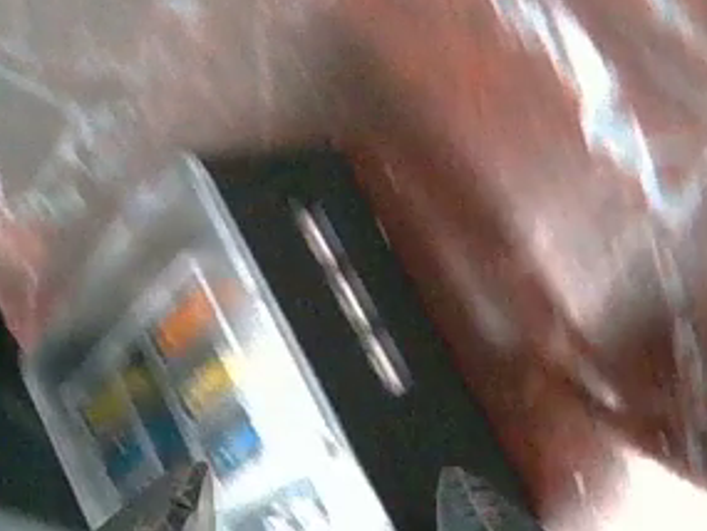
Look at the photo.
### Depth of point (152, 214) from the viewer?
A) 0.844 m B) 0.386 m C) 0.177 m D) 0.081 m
C)

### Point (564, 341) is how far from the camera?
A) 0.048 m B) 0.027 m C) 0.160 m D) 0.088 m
C)

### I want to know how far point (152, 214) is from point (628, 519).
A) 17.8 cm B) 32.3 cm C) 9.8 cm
C)

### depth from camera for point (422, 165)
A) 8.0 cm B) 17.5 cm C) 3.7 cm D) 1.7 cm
B)

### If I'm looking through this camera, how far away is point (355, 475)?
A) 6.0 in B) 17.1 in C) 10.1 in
A)

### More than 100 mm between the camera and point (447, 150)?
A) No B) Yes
B)

